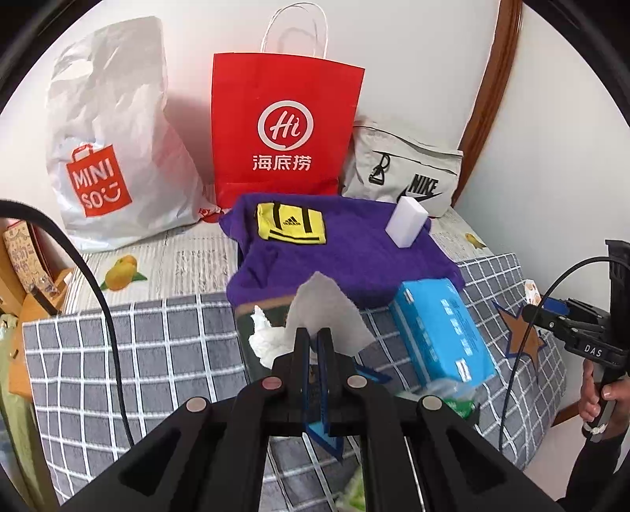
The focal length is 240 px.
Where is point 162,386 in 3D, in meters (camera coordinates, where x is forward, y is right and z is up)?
(0.197, -0.155, -0.118)

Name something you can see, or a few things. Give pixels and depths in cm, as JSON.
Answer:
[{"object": "white tissue", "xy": [327, 315], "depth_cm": 12.4}, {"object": "checked blanket", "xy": [138, 347], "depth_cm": 21.0}, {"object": "blue tissue pack", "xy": [441, 327], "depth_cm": 24.6}]

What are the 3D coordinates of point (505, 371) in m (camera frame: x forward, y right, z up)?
(0.267, 0.309, -0.156)

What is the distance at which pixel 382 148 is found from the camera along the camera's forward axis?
0.41 metres

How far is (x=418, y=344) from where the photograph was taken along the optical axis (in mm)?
259

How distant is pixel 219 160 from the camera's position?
0.34m

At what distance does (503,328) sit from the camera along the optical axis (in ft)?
1.10

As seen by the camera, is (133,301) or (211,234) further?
(211,234)

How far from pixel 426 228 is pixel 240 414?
1.492 feet

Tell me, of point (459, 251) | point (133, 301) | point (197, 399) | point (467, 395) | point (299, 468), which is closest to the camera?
point (197, 399)

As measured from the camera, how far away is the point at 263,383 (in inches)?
3.08

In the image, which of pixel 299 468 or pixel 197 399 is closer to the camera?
pixel 197 399

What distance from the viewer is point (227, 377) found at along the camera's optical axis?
0.730ft

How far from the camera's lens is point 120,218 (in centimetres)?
24.8

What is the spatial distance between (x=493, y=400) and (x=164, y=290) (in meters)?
0.49

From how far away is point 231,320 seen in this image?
0.26 m

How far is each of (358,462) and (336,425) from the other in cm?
18.9

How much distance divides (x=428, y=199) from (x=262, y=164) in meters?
0.37
